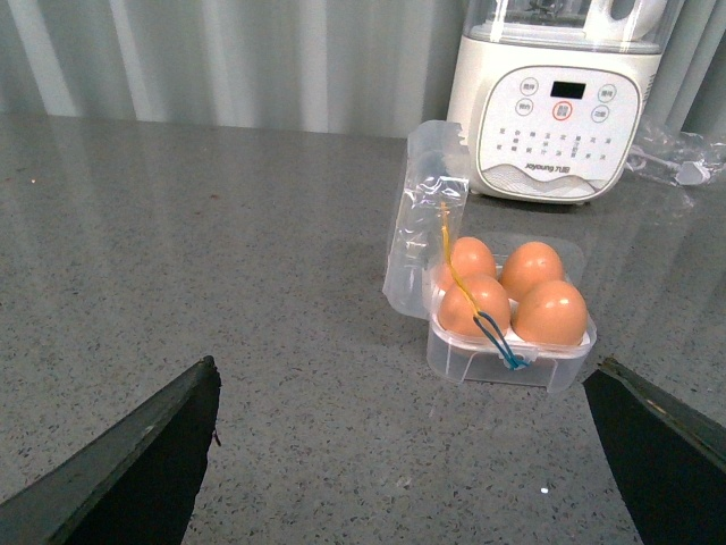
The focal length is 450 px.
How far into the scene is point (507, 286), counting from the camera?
31.7 centimeters
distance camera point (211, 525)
20.5 centimeters
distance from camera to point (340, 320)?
33.5 centimeters
